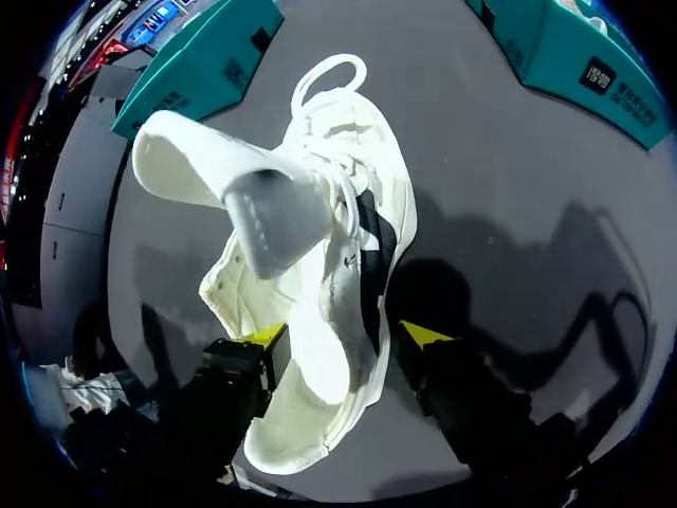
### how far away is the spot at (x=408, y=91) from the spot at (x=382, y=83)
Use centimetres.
3.4 centimetres.

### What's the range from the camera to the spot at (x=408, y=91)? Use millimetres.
196 millimetres.

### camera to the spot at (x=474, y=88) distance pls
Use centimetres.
17.4 centimetres.

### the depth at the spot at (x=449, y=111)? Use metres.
0.181 metres.

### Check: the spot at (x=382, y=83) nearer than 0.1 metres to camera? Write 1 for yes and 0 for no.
0

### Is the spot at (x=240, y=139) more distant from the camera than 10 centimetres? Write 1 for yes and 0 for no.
1

